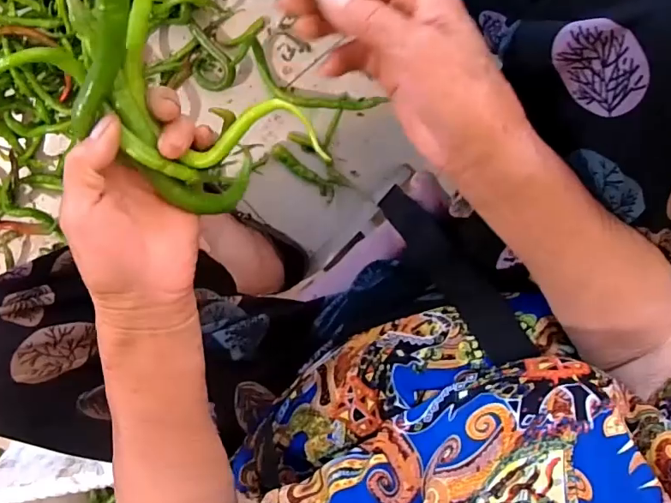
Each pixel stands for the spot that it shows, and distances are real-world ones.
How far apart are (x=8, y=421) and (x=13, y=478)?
18.23 inches

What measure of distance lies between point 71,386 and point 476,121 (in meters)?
0.29

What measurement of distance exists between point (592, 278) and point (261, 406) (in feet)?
0.91

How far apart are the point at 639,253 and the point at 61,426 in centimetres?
38.5

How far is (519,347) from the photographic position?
0.33 m

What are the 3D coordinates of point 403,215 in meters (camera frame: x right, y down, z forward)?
(0.066, -0.034, 0.504)

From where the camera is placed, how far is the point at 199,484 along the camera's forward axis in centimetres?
30.9

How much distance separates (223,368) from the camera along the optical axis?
42.7 centimetres

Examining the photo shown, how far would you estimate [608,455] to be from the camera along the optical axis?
212 millimetres

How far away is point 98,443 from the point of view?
0.32 metres

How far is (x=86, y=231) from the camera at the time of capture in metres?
0.25

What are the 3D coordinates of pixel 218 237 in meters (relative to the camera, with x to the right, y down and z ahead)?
(-0.132, -0.016, 0.587)

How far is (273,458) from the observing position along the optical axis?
1.291ft

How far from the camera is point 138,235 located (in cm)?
27.2

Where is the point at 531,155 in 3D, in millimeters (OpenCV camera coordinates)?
(97, -45, 241)

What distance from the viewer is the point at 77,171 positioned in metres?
0.24

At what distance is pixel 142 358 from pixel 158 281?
4.7cm
